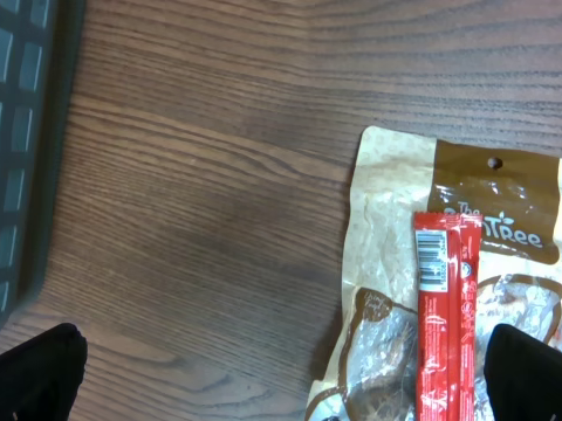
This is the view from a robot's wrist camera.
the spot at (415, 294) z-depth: 219 mm.
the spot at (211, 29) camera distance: 251 mm.
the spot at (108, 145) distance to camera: 269 mm.
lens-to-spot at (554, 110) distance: 221 mm.
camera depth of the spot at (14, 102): 208 mm.
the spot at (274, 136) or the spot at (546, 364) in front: The spot at (546, 364).
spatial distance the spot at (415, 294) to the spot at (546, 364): 154 mm.
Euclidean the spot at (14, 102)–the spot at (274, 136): 150 mm.
